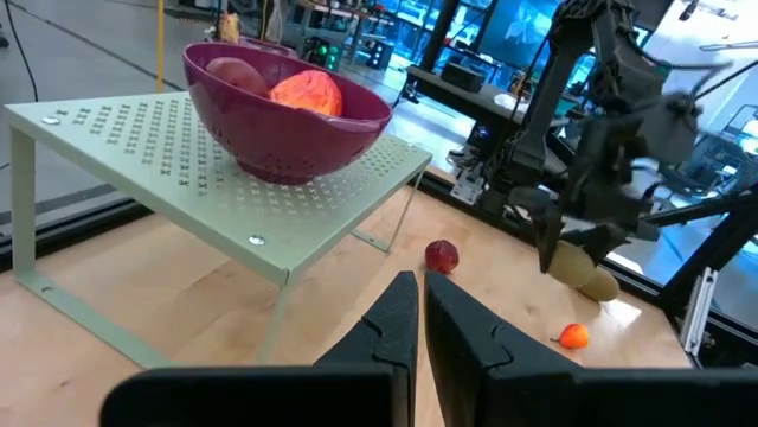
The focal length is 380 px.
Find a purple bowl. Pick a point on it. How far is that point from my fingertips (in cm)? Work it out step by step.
Where the fingertips would meet: at (417, 284), depth: about 11.0 cm
Purple bowl: at (290, 144), depth: about 23.1 cm
Forward = object depth - fingertip depth = 23.1 - 11.0 = 12.1 cm
Right of the fingertips: about -6.5 cm
Down from the fingertips: about -6.3 cm
Total distance = sqrt(forward^2 + right^2 + down^2) = sqrt(12.1^2 + (-6.5)^2 + (-6.3)^2) = 15.1 cm
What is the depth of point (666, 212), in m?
0.65
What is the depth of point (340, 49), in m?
5.05
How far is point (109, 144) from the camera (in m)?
0.25
